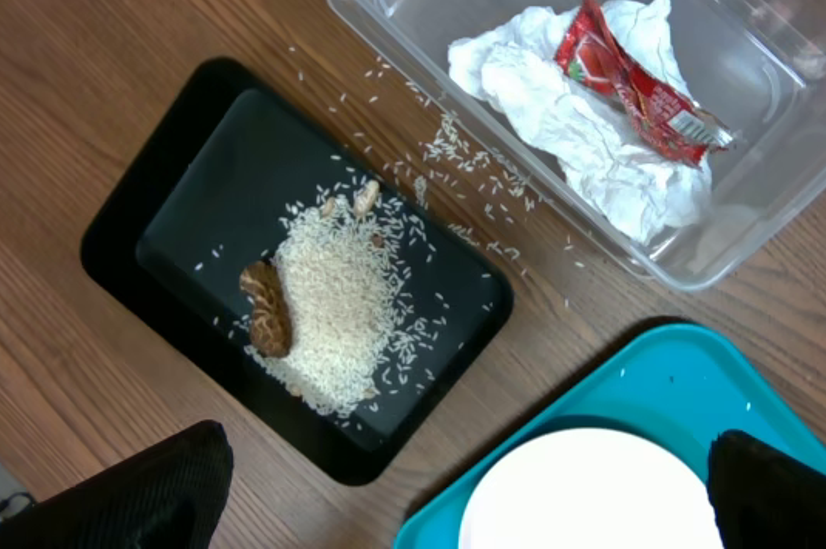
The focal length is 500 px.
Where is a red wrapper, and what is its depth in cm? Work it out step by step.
Position in the image: (678, 127)
Edge pixels: (570, 27), (703, 156)
Span in the image = √((703 - 570)² + (156 - 27)²) = 185 px
True span ≈ 11.7 cm
Distance = focal length × true span / span in the image = 500 × 11.7 / 185 = 31.6 cm
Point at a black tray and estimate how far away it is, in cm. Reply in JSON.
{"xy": [235, 161], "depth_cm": 37.5}
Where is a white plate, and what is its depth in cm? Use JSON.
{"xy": [589, 488], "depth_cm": 36.1}
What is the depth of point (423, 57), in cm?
35.4
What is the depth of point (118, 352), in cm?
39.5
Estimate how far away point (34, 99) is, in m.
0.390
